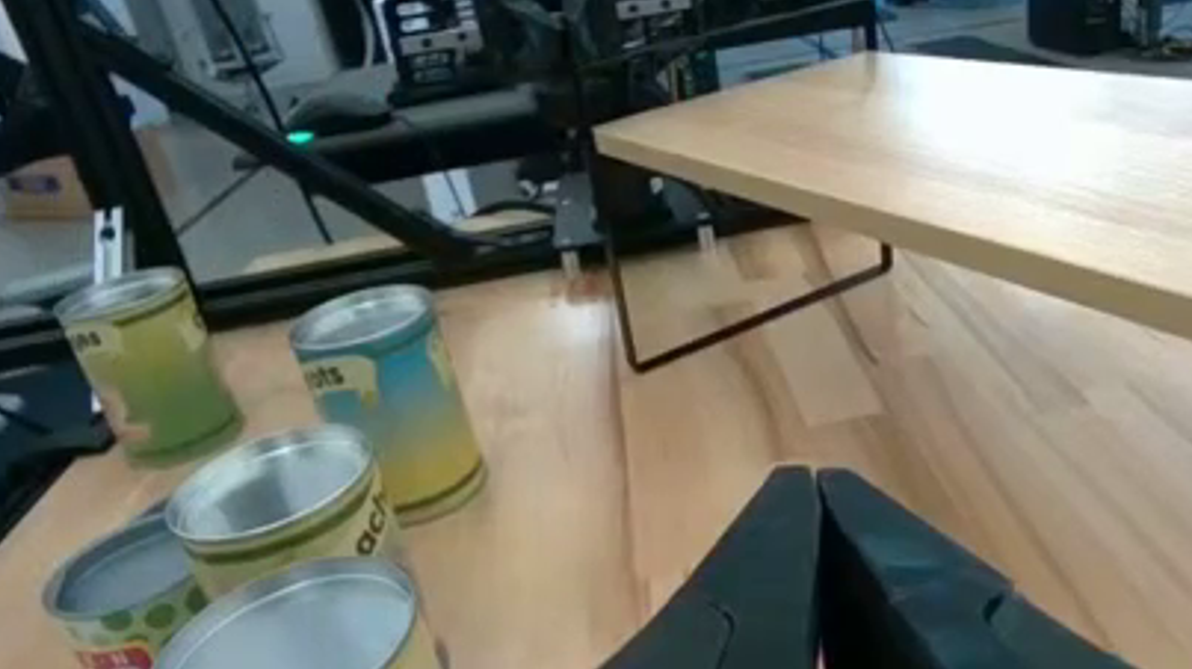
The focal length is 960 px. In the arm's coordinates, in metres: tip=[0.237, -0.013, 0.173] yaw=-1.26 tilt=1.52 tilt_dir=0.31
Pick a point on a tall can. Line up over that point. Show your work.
Tall can: at (282, 504)
Spot straight below the gripper: below the picture
Offset right in the picture ≈ -0.169 m
Offset up in the picture ≈ 0.168 m
Picture right, in the arm's axes = (cos(yaw), sin(yaw)) = (cos(-1.26), sin(-1.26)) = (0.306, -0.952)
Picture up, in the arm's axes = (-sin(yaw), cos(yaw)) = (0.952, 0.306)
Move = offset right × picture right + offset up × picture up = -0.169 × (0.306, -0.952) + 0.168 × (0.952, 0.306) = (0.108, 0.212) m
Target = tip + move = (0.237, -0.013) + (0.108, 0.212) = (0.345, 0.199) m
Length of the move = √(0.108² + 0.212²) = 0.238 m
Lined up to begin with (within 0.02 m)? 0.238 ≥ 0.02, so no
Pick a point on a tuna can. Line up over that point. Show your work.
Tuna can: at (315, 637)
Spot straight below the gripper: below the picture
Offset right in the picture ≈ -0.129 m
Offset up in the picture ≈ 0.098 m
Picture right, in the arm's axes = (cos(yaw), sin(yaw)) = (cos(-1.26), sin(-1.26)) = (0.306, -0.952)
Picture up, in the arm's axes = (-sin(yaw), cos(yaw)) = (0.952, 0.306)
Move = offset right × picture right + offset up × picture up = -0.129 × (0.306, -0.952) + 0.098 × (0.952, 0.306) = (0.054, 0.153) m
Target = tip + move = (0.237, -0.013) + (0.054, 0.153) = (0.291, 0.140) m
Length of the move = √(0.054² + 0.153²) = 0.162 m
Lined up to begin with (within 0.02 m)? 0.162 ≥ 0.02, so no
